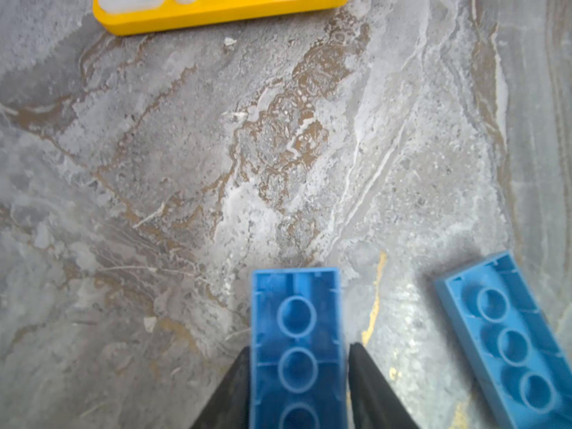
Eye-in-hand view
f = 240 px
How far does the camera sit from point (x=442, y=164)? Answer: 4.7 inches or so.
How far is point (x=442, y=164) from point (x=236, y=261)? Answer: Straight line: 4.4 inches.
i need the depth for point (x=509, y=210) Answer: 4.4 inches.
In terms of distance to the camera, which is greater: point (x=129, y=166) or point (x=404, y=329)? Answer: It's point (x=129, y=166).
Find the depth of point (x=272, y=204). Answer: Its depth is about 4.6 inches.
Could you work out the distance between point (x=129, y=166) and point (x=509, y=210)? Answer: Best guess: 7.5 inches.
